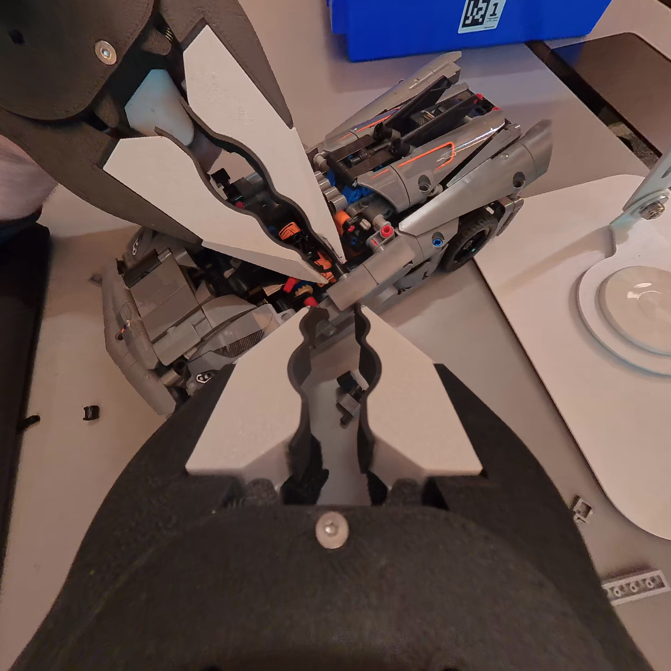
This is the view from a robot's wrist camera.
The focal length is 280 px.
- pixel x=316, y=440 camera depth: 17 centimetres.
- point-to-point distance pixel x=540, y=408–pixel x=338, y=51: 42 centimetres.
- the white plate at x=544, y=308 ↔ the car at x=417, y=174 distance: 12 centimetres.
